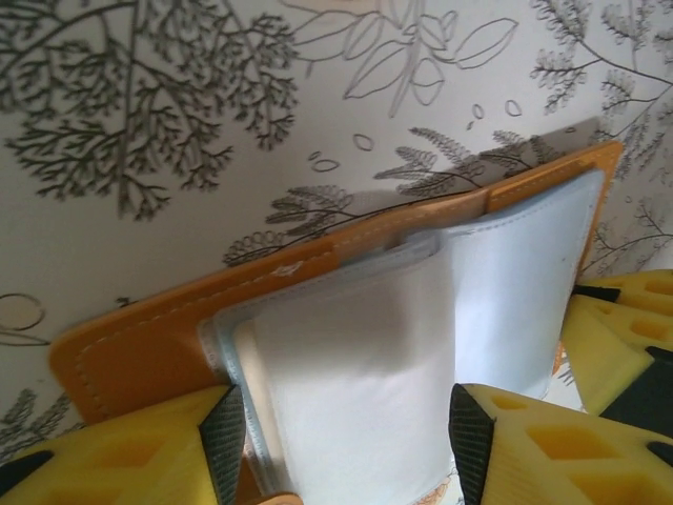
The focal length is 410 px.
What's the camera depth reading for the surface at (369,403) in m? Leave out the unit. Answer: 0.109
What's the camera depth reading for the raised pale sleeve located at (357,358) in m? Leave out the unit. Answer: 0.100
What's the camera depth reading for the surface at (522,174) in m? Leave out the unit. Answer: 0.116
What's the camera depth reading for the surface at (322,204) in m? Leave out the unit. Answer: 0.091
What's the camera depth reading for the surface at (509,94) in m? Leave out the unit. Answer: 0.106
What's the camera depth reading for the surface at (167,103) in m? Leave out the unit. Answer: 0.068
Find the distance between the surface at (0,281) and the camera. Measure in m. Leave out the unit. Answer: 0.066
